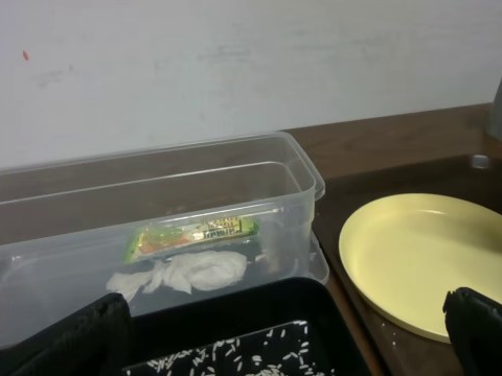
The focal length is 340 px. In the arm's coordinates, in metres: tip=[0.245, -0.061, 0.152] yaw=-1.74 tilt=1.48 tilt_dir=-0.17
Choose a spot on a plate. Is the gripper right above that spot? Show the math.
Plate: pixel (427, 244)
Going straight down, the gripper lands: below the picture
Offset right in the picture ≈ 0.142 m
Offset up in the picture ≈ 0.199 m
Picture right, in the arm's axes = (cos(yaw), sin(yaw)) = (cos(-1.74), sin(-1.74)) = (-0.168, -0.986)
Picture up, in the arm's axes = (-sin(yaw), cos(yaw)) = (0.986, -0.168)
Move = offset right * picture right + offset up * picture up = 0.142 * (-0.168, -0.986) + 0.199 * (0.986, -0.168) = (0.172, -0.173) m
Target = tip + move = (0.245, -0.061) + (0.172, -0.173) = (0.417, -0.234) m
Distance to move = sqrt(0.172^2 + (-0.173)^2) = 0.244 m
Lined up (within 0.02 m)? 0.244 >= 0.02, so no
